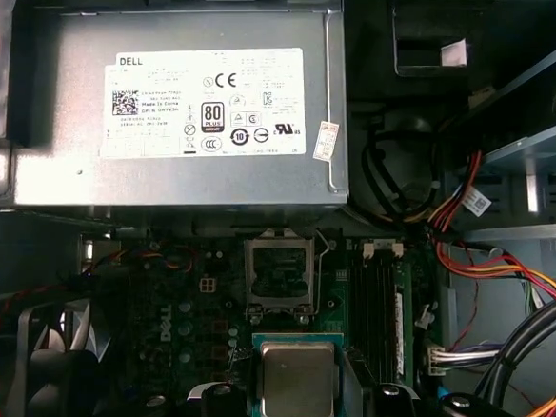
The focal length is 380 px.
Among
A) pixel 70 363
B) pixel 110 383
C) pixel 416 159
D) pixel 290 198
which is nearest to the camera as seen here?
pixel 290 198

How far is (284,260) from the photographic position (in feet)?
0.93

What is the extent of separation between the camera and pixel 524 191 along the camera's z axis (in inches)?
11.49

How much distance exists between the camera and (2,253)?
0.548ft

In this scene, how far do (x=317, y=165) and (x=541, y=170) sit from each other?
0.739 feet

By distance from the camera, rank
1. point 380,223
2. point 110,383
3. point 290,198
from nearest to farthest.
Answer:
point 290,198
point 110,383
point 380,223

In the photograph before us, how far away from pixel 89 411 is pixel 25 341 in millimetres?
67

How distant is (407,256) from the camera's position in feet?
0.93

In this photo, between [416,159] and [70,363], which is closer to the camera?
[70,363]

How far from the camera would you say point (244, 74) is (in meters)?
0.15

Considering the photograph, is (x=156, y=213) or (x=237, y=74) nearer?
(x=237, y=74)

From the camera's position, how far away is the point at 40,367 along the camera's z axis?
167mm

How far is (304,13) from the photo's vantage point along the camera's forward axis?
15.0 cm

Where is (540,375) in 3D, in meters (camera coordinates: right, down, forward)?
(0.197, 0.126, 0.278)

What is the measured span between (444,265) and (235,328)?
0.496 ft

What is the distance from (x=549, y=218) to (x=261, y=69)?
266mm

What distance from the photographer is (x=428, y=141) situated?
0.30m

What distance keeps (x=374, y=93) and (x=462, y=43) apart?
135 mm

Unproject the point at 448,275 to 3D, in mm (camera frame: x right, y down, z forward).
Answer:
(131, 52, 287)

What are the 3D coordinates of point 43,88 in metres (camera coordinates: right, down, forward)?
(-0.092, -0.047, 0.147)

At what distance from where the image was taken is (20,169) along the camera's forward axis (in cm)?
14.4

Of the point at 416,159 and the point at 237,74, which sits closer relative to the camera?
the point at 237,74

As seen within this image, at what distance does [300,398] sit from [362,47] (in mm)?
174
